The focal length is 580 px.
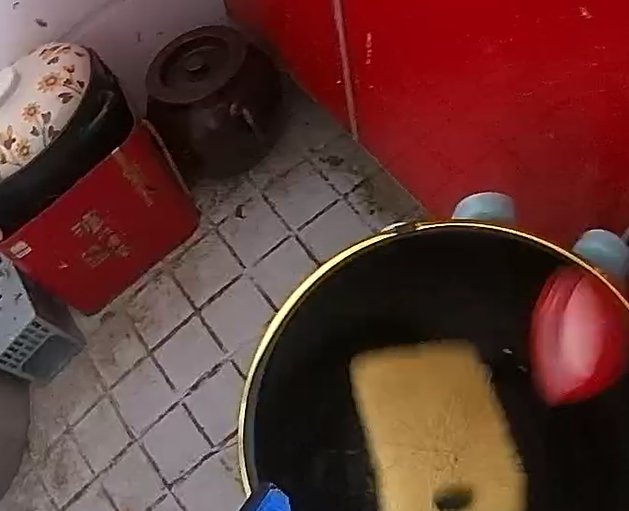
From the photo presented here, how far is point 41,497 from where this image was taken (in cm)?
81.7

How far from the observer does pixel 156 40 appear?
0.92m

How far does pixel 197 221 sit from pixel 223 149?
5.11 inches

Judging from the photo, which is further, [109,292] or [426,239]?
[109,292]

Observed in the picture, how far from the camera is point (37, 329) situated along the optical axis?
80.1 centimetres

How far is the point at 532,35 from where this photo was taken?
35.3 cm

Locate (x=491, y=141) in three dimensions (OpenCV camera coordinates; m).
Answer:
(0.154, -0.105, 0.494)

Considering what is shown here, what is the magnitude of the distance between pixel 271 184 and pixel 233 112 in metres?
0.16

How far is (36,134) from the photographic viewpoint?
67.5 centimetres

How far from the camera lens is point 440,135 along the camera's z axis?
1.896 ft

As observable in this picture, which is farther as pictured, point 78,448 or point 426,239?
point 78,448

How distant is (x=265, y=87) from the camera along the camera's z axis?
0.89m

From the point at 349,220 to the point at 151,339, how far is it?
36.8 centimetres

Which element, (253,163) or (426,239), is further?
(253,163)

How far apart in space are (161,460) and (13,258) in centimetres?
36.4

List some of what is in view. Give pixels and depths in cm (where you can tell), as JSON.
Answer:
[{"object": "floral-lidded pot", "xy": [46, 127], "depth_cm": 67.8}, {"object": "dark jar", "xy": [209, 95], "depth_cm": 82.7}, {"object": "red lid", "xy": [578, 338], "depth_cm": 29.1}, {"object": "yellow sponge", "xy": [438, 446]}]

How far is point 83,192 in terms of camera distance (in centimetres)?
73.0

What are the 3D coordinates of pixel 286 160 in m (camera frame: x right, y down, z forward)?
(-0.052, -0.164, 0.988)
